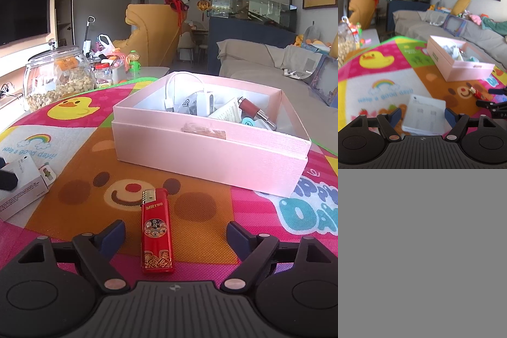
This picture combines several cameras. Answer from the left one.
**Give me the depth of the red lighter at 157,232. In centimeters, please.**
15.0 cm.

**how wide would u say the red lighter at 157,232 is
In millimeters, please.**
22 mm.

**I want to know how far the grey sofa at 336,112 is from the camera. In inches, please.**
26.4 in.

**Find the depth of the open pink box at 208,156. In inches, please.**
7.5 in.

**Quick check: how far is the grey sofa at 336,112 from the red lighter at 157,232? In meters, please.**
0.967 m.

